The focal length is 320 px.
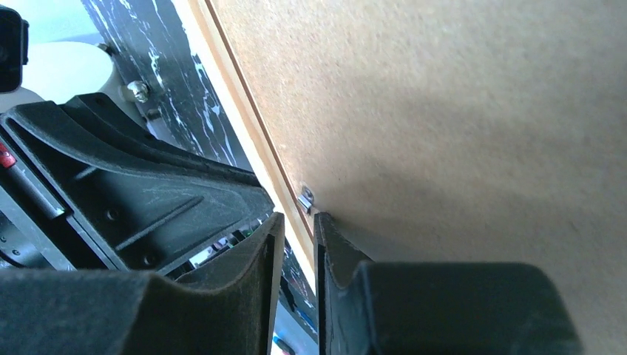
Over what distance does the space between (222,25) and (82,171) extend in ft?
0.32

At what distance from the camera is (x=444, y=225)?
0.292 ft

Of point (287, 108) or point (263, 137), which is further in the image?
point (263, 137)

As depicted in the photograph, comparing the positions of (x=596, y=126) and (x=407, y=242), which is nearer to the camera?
(x=596, y=126)

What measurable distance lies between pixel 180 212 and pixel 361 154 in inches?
4.25

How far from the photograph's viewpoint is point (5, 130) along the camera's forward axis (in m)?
0.14

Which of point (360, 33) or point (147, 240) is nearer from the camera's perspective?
point (360, 33)

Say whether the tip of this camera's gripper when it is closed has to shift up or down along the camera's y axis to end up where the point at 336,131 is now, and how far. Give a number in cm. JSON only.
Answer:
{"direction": "up", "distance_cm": 3.4}

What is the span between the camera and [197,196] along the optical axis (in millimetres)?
162

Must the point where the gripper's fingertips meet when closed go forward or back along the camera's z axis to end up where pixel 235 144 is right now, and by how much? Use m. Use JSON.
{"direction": "forward", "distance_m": 0.084}

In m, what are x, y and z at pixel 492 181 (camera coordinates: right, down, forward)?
(0.039, 0.000, 0.069)

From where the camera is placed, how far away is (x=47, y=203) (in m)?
0.15

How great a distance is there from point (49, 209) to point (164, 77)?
0.18 m

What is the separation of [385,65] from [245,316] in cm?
6.8

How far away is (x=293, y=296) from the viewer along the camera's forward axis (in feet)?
1.29

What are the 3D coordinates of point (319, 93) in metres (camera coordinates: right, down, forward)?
(0.002, -0.028, 0.102)

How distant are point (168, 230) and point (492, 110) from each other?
159 mm

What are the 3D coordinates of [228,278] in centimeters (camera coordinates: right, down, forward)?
(-1.9, 2.2, 7.3)

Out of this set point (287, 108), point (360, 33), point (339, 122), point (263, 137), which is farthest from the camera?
point (263, 137)

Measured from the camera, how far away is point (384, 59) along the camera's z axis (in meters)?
0.07

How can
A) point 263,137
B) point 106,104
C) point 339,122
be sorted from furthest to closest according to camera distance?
point 106,104, point 263,137, point 339,122

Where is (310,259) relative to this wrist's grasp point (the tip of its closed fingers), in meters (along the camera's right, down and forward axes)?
(0.006, 0.028, 0.034)

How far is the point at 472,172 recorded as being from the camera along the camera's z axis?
0.237ft

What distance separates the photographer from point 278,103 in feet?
0.41

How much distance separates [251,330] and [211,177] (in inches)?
3.74

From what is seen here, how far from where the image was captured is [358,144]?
10.1 centimetres

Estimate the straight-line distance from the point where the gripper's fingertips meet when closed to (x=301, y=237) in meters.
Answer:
0.03
